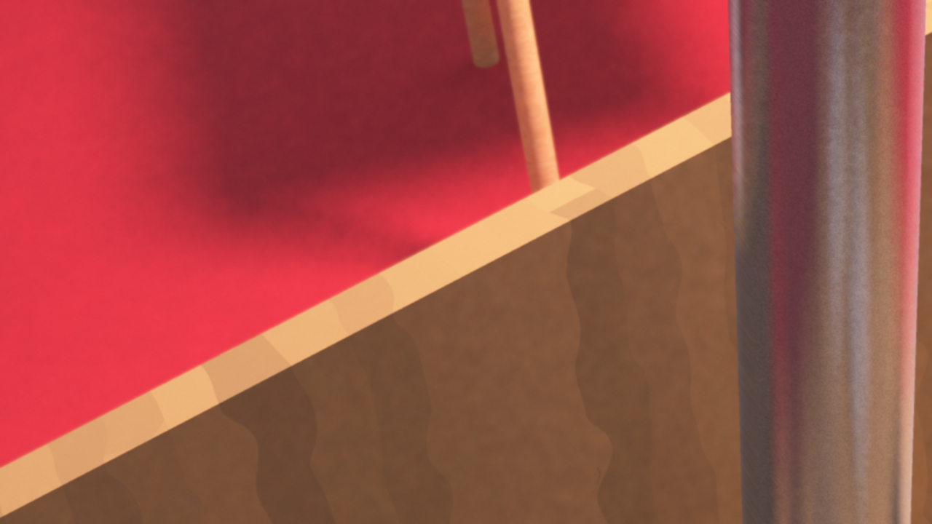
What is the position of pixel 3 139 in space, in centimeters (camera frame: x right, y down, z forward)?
(-50.8, -13.5, 280.0)

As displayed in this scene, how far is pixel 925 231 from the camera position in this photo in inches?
35.94

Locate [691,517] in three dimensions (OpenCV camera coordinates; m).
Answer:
(0.081, 0.092, 0.920)

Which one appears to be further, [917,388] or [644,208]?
[917,388]

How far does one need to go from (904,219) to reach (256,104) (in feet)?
7.07

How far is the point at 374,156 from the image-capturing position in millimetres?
2665

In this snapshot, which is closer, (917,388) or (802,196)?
(802,196)

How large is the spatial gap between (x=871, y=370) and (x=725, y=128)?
0.18 m

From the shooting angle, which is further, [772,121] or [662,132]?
[662,132]

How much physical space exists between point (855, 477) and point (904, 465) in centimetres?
2.0

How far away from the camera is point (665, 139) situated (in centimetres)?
84.1

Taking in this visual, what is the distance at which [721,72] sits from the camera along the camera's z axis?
8.803ft

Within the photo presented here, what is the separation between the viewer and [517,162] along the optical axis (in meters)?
2.62

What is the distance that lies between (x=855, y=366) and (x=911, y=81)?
0.283ft

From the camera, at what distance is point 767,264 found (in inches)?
26.00

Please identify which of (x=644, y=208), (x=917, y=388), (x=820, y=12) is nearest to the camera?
(x=820, y=12)

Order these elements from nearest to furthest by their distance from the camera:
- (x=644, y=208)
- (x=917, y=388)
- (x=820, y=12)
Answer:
(x=820, y=12) → (x=644, y=208) → (x=917, y=388)

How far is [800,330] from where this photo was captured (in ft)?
2.19

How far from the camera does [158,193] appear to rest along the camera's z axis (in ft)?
8.78

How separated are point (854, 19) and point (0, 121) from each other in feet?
7.57

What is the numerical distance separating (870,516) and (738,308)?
0.245 ft

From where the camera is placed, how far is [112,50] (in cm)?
290.4

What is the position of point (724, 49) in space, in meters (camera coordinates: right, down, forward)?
(0.276, -0.227, 2.715)
